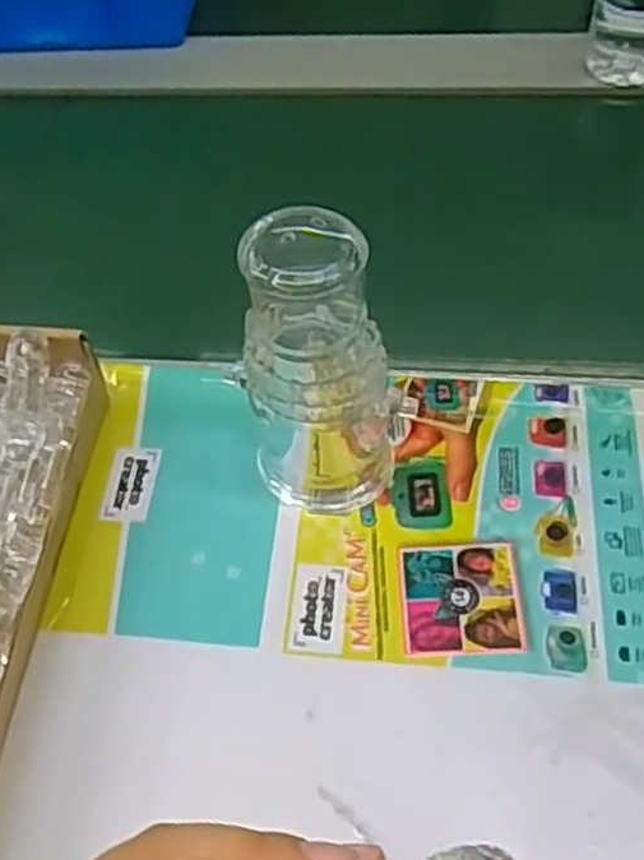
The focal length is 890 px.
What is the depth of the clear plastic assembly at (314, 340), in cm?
44.7
